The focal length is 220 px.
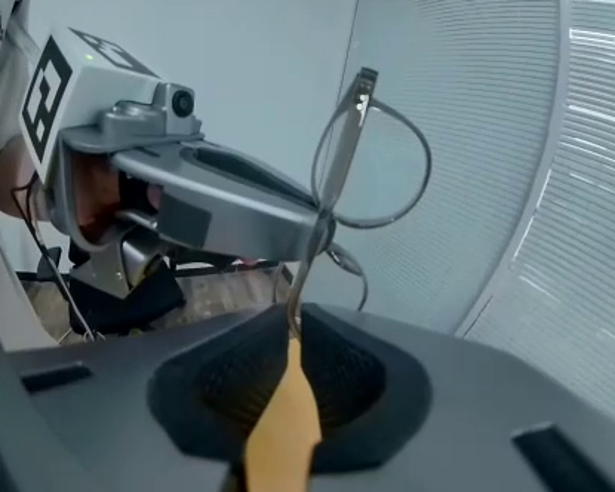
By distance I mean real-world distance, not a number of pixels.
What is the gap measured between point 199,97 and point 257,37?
0.493m

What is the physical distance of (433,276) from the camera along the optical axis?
0.864 metres

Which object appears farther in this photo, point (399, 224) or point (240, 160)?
point (399, 224)

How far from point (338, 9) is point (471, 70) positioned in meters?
1.043

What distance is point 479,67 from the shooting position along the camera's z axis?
0.517 metres

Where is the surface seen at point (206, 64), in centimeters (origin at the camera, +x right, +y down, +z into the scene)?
(-54.4, -95.6, 87.4)

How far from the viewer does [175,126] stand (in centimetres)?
11.1

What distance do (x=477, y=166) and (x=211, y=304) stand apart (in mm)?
1919

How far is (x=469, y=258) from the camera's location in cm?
73.2

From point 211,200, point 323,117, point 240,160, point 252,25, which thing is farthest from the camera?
point 323,117

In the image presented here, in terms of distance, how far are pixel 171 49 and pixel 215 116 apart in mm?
452

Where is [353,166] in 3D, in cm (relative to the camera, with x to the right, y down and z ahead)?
(25.1, -41.3, 112.7)

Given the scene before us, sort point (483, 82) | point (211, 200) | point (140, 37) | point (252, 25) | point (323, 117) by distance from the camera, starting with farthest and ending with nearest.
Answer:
point (323, 117) > point (252, 25) > point (140, 37) > point (483, 82) > point (211, 200)

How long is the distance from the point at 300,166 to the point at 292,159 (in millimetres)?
80

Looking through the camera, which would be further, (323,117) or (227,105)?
(323,117)

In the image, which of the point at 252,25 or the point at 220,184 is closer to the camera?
the point at 220,184

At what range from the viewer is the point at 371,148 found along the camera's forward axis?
1.007 meters

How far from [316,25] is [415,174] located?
114.9cm

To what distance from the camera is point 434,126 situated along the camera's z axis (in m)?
0.727

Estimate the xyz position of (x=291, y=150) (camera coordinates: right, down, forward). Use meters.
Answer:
(-0.103, -0.624, 1.372)

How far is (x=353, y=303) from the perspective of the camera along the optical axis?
4.128 feet

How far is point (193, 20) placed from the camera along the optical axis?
70.4cm

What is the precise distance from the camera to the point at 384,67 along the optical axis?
2.699 feet
